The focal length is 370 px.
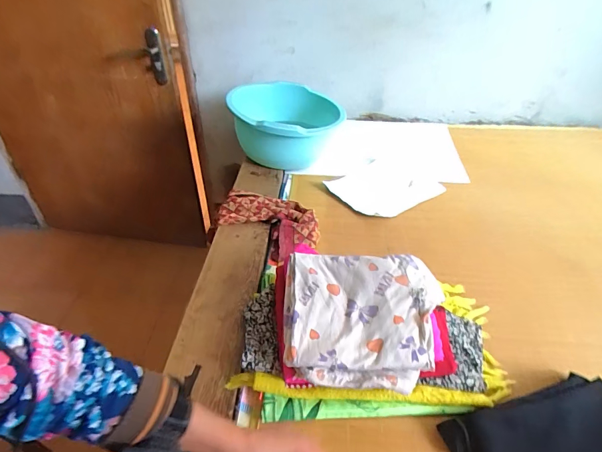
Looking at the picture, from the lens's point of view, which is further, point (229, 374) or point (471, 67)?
point (471, 67)

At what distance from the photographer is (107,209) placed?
5.911ft

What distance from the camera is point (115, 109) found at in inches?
57.52

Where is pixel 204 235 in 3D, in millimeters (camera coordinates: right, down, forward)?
(-490, 49, 1878)

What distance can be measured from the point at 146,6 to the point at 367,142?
2.775 feet

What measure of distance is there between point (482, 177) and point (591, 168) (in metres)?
0.313

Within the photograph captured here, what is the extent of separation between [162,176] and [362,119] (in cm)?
90.5

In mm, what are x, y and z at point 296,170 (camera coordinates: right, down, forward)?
(-15, -172, 1151)

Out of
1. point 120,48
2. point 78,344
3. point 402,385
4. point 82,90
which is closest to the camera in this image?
point 78,344

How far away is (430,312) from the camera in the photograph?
60.7 centimetres

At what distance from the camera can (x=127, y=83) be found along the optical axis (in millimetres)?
1373

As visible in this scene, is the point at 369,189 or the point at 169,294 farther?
the point at 169,294

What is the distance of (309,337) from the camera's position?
1.946ft

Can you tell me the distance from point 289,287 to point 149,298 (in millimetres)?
1447

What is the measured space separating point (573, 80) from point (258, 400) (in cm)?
144.7

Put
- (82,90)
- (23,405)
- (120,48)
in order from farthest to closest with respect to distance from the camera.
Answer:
(82,90)
(120,48)
(23,405)

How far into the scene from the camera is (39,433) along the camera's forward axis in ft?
1.073

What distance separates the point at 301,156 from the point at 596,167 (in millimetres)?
891

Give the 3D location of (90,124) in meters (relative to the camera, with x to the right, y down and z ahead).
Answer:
(-0.862, -0.415, 1.519)

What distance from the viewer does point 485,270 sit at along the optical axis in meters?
0.874

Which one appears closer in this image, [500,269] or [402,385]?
[402,385]

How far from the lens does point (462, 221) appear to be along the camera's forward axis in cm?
101.8

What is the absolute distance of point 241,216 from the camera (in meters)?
0.961
